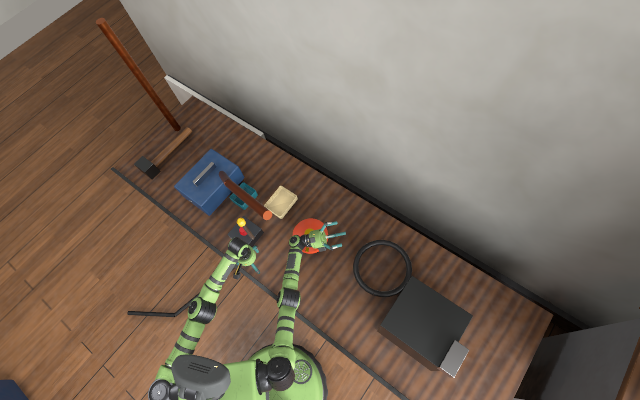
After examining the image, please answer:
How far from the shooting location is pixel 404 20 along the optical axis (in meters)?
1.348

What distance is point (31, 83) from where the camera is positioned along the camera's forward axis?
12.722 feet

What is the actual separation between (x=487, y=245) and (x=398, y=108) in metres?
1.095

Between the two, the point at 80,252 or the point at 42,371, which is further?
the point at 80,252

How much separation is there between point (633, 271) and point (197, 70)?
3.103 metres

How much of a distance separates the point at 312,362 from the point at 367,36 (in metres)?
1.874

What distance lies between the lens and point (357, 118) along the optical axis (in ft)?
6.738

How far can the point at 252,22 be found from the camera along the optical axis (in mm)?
1967

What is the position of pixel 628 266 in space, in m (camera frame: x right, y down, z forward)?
(1.379, 0.297, 1.616)

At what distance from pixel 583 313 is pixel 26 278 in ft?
13.088

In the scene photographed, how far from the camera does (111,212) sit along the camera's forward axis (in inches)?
121.59

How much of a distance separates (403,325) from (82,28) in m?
4.844

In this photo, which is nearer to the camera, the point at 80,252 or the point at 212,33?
the point at 212,33

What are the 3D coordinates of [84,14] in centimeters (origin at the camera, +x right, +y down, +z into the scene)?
(-281.6, -221.8, 432.2)

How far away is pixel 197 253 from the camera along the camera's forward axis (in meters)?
2.855

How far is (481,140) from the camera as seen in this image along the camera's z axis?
5.182ft

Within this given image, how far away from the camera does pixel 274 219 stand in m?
1.967

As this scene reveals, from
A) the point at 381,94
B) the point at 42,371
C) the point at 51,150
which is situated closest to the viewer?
the point at 381,94

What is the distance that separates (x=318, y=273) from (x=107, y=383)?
1840mm

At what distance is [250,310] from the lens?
2.625 m

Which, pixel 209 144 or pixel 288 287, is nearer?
pixel 288 287

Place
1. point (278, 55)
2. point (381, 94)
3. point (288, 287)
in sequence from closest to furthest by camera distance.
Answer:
point (288, 287) < point (381, 94) < point (278, 55)

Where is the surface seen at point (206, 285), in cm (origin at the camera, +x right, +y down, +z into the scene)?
(-44.8, 33.8, 142.8)
